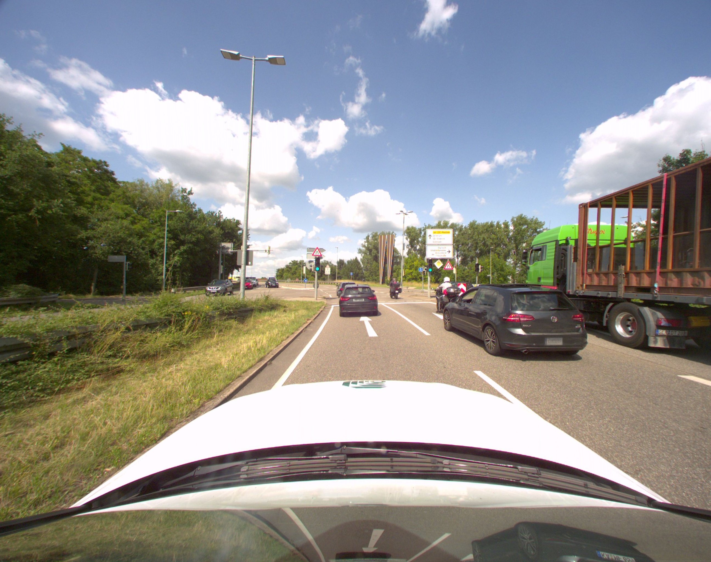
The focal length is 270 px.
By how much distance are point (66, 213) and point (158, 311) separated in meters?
17.1

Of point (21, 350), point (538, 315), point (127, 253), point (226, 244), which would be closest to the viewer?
point (21, 350)

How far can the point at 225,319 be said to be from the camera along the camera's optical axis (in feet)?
26.3

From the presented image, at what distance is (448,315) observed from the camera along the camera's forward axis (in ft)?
26.7

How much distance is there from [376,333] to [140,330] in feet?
17.9

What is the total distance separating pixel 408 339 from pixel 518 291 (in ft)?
9.39

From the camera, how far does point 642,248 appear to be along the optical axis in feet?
26.8

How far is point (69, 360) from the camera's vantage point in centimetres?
355

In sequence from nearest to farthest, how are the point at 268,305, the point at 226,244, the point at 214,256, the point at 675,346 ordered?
the point at 675,346, the point at 268,305, the point at 226,244, the point at 214,256

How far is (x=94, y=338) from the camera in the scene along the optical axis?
4.01 meters

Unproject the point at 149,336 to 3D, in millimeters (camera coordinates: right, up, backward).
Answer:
(-3784, -1012, -4774)

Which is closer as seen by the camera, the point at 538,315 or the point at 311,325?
the point at 538,315

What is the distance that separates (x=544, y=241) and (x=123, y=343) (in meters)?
12.4

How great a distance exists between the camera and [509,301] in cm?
526

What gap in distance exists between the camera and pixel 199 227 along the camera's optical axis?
104 ft

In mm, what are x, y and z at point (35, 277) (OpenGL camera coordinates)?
(-29704, 193, -24304)

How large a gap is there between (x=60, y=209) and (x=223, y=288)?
509 inches

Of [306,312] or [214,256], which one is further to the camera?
[214,256]

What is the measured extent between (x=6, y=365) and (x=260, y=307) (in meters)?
7.92

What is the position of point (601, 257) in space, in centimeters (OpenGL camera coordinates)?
(653, 58, -721)

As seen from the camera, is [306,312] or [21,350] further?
[306,312]

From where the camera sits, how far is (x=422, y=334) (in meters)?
7.38

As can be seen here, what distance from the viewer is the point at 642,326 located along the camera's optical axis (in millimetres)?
6066
